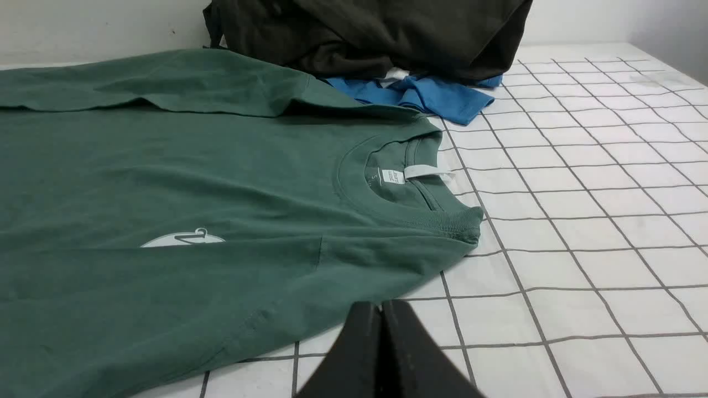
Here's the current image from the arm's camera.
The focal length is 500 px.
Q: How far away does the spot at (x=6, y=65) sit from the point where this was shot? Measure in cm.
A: 69.9cm.
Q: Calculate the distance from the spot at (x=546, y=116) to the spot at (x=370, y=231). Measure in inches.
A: 11.6in.
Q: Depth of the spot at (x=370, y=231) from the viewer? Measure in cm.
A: 38.5cm.
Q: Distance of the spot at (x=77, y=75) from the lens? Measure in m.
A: 0.588m.
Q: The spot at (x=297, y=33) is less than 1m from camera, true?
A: Yep.
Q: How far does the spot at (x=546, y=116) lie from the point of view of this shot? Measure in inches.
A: 22.2in.
